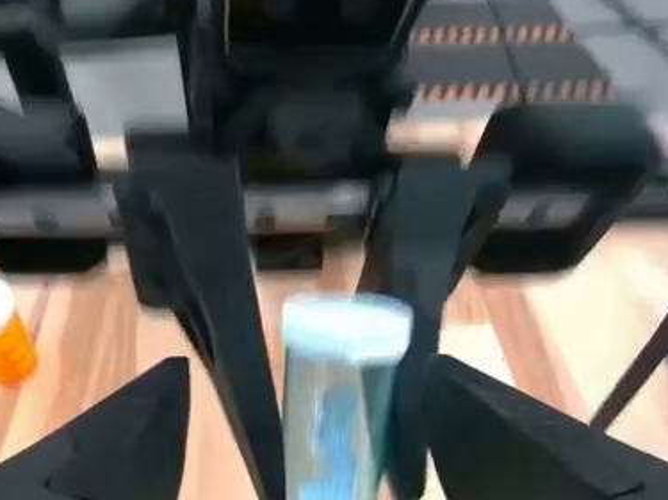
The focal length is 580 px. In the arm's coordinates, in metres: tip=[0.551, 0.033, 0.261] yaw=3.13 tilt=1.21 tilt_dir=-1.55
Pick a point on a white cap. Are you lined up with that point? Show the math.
White cap: at (351, 330)
Going straight down, the gripper lands at: (311, 379)
Gap right in the picture: about 0.008 m
Gap up in the picture: about 0.005 m
Picture right, in the arm's axes = (cos(yaw), sin(yaw)) = (cos(3.13), sin(3.13)) = (-1.000, 0.012)
Picture up, in the arm's axes = (-sin(yaw), cos(yaw)) = (-0.012, -1.000)
Move = gap right * picture right + gap up * picture up = 0.008 * (-1.000, 0.012) + 0.005 * (-0.012, -1.000) = (-0.008, -0.005) m
Target = tip + move = (0.551, 0.033) + (-0.008, -0.005) = (0.543, 0.028) m
Length of the move = sqrt((-0.008)^2 + (-0.005)^2) = 0.009 m
Lined up (within 0.02 m)? 0.009 < 0.02, so yes
